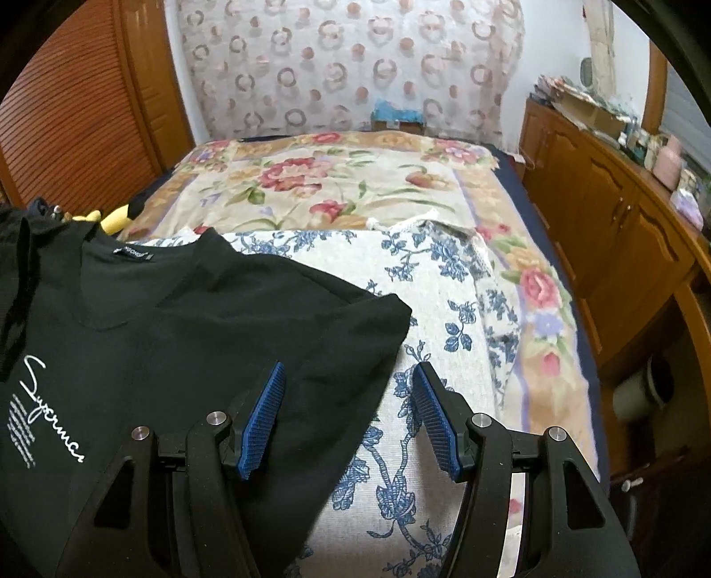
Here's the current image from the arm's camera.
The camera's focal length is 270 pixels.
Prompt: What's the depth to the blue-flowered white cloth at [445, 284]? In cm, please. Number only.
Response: 17.1

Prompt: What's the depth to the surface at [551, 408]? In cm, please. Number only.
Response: 33.2

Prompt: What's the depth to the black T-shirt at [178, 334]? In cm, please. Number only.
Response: 15.4

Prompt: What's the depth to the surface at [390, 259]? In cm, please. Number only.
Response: 18.8

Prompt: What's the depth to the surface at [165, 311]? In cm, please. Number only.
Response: 16.8

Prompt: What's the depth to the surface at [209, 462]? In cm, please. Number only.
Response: 5.6

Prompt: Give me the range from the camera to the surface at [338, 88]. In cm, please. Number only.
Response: 141.3

